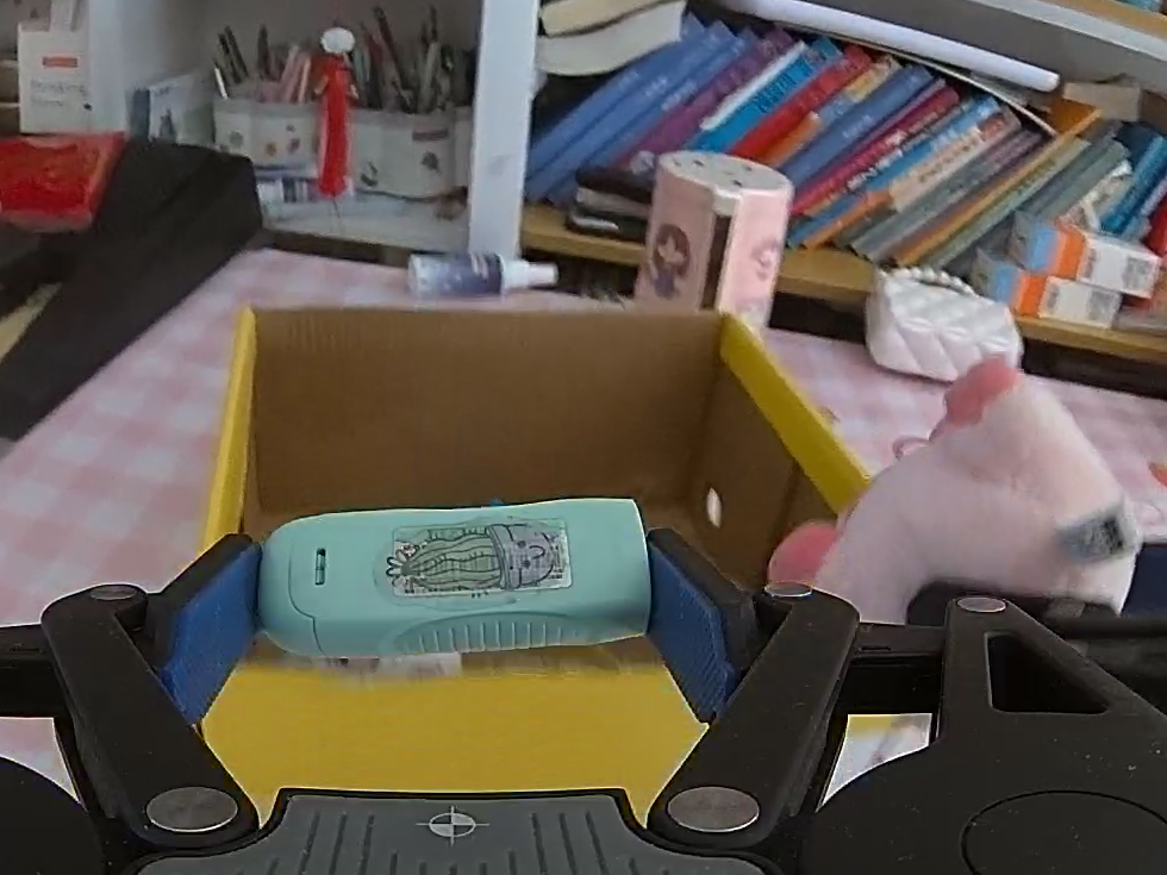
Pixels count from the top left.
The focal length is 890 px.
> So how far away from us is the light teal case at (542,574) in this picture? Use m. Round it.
~0.13 metres.
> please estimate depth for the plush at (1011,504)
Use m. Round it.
~0.16 metres.
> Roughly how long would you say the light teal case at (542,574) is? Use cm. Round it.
~6 centimetres.
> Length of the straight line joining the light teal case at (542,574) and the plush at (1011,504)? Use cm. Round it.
~11 centimetres.
